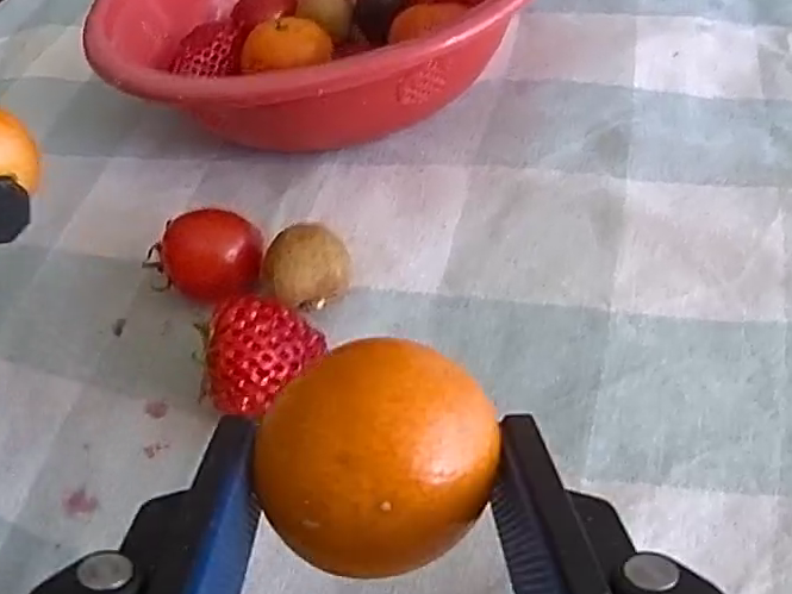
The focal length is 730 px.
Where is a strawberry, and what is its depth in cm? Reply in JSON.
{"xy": [261, 345], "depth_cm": 19.1}
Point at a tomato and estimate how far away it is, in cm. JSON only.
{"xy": [207, 254], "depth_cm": 22.5}
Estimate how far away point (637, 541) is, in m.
0.16
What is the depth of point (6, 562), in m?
0.19
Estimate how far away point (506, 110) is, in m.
0.27
